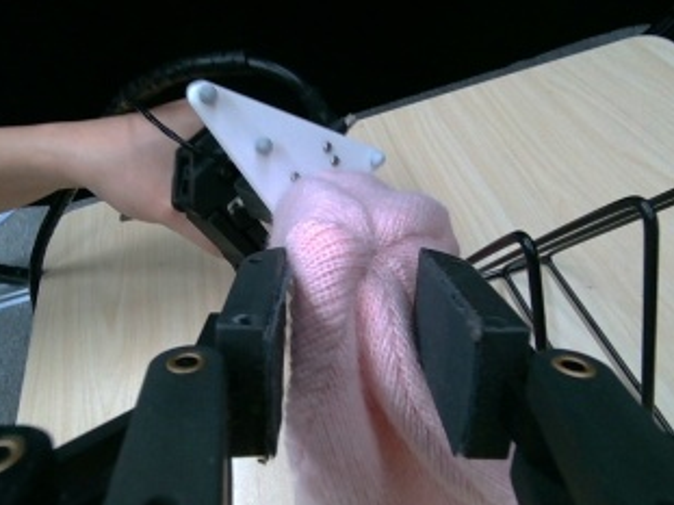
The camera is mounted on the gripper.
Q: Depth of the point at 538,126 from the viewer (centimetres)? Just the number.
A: 41.0
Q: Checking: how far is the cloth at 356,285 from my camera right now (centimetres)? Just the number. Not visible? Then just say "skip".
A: 9.6
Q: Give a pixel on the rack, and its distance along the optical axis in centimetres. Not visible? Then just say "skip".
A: 629,276, 31.4 centimeters
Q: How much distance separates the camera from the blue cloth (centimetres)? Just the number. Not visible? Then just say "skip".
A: skip
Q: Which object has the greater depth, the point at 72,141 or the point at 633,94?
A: point at 633,94
